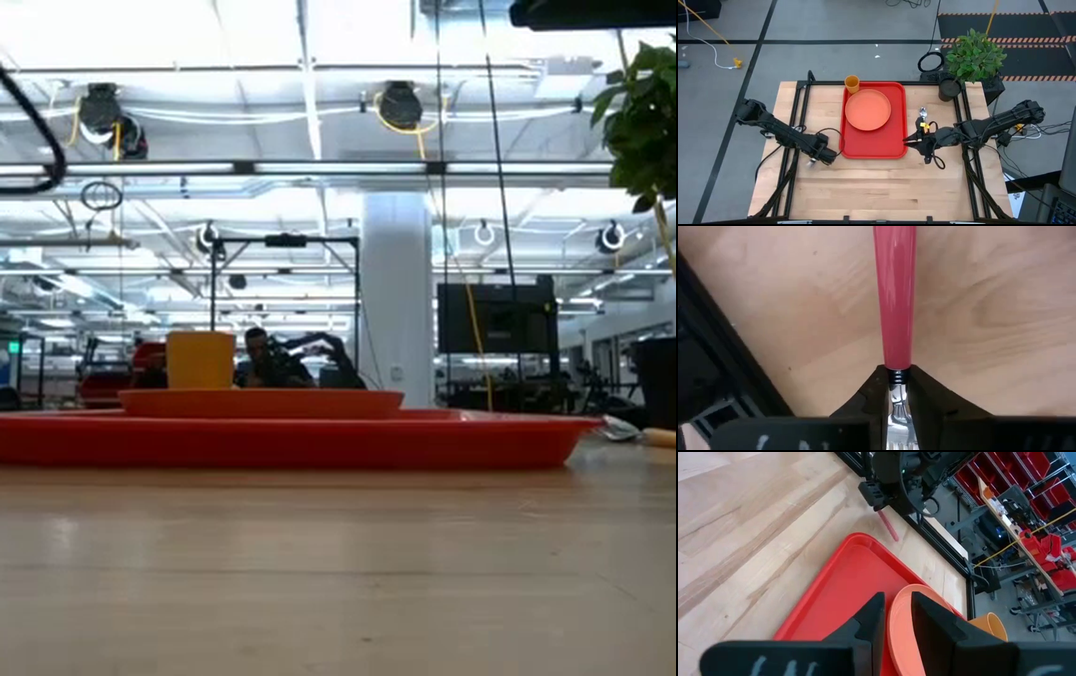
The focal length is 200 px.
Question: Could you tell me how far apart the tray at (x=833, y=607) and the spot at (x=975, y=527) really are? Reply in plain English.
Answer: Looks like 3.3 m.

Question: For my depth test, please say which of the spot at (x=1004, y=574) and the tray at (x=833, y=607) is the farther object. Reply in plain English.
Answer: The spot at (x=1004, y=574) is the farther one.

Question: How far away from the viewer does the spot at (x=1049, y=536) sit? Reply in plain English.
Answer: It's 2.4 m away.

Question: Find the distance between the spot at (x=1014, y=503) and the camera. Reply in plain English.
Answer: Approximately 2.3 m.

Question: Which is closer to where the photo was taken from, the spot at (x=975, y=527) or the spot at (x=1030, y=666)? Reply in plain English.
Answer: I'd say the spot at (x=1030, y=666).

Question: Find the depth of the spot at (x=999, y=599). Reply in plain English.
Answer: 3.1 m, roughly.

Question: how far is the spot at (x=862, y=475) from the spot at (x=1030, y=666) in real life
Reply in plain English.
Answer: Roughly 0.6 m.

